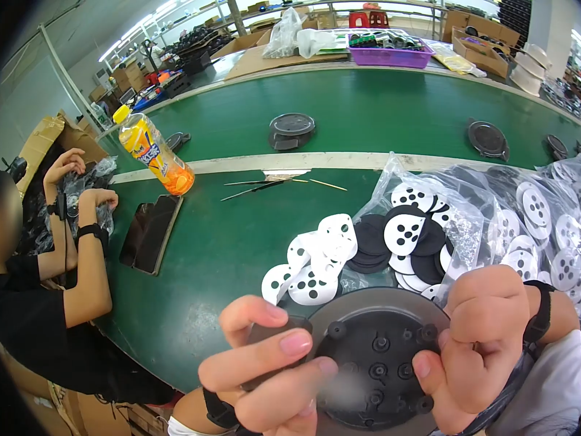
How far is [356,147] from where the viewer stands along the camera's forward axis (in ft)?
2.078

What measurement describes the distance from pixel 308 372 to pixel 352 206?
0.260 metres

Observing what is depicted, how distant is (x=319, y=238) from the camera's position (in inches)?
11.10

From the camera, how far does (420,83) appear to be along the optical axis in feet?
1.711

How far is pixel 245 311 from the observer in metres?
0.092

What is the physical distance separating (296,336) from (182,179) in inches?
15.59

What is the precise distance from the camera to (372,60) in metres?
0.494

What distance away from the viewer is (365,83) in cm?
61.7

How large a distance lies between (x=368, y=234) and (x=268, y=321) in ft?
0.717

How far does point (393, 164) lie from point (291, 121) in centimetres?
24.7

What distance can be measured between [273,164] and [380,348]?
1.158ft

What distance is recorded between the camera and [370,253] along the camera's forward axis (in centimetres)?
26.4

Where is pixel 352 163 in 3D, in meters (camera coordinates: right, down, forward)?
(0.102, -0.090, 0.352)

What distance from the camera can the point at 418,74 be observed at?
523 mm

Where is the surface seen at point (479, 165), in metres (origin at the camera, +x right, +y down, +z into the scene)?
(0.295, -0.082, 0.251)

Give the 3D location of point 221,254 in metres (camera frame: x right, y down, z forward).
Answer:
(-0.105, 0.055, 0.323)

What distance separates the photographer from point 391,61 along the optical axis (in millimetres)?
476

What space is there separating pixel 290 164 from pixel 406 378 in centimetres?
35.6
